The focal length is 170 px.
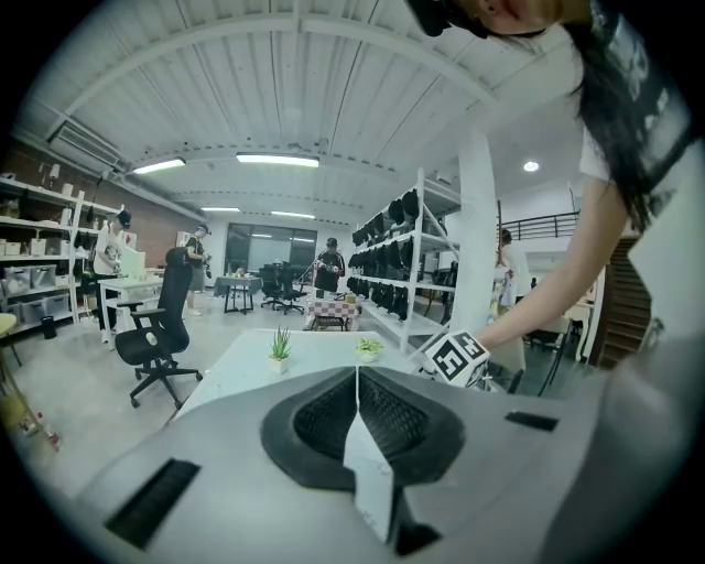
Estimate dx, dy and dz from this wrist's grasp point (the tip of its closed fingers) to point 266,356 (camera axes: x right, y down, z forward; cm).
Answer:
(-29.6, 18.8, 37.3)

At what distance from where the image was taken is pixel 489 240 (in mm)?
1174

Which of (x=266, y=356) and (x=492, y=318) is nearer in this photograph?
(x=266, y=356)

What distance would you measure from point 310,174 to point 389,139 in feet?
5.755

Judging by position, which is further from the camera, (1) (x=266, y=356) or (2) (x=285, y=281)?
(2) (x=285, y=281)

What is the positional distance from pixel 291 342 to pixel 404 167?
302.7 cm

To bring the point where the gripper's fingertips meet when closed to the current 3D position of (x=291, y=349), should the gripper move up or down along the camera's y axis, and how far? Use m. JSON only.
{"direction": "down", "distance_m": 0.190}

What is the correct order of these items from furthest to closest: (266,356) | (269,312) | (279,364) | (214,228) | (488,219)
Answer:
(214,228) > (269,312) > (488,219) > (266,356) > (279,364)

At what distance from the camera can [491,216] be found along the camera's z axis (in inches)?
45.56

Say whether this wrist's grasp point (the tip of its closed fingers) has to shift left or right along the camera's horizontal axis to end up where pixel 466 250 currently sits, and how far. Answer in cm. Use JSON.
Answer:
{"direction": "right", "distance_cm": 98.1}

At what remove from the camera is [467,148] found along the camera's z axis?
1175 mm

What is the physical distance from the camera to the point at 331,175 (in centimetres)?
294.5

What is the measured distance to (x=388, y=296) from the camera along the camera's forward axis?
1533mm

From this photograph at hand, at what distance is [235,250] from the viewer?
4272 mm

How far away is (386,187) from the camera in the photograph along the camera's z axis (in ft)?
10.360

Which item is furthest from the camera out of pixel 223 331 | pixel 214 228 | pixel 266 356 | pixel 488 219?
pixel 214 228

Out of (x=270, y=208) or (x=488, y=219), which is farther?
(x=270, y=208)

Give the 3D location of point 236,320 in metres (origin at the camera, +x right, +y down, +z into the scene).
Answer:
(-2.194, 0.693, 2.691)

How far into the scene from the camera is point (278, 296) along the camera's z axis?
12.817ft

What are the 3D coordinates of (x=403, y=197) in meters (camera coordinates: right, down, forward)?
(0.422, -0.725, 1.290)

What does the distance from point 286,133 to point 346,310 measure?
2.631 meters

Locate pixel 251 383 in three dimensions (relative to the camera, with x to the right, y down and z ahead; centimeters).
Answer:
(-25.7, 25.5, 34.3)

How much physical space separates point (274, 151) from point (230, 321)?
2999 mm

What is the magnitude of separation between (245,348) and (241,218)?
5216 mm

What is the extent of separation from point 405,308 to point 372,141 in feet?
7.481

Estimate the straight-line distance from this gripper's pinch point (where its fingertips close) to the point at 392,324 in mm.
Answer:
1486

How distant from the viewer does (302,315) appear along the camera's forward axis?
3.649m
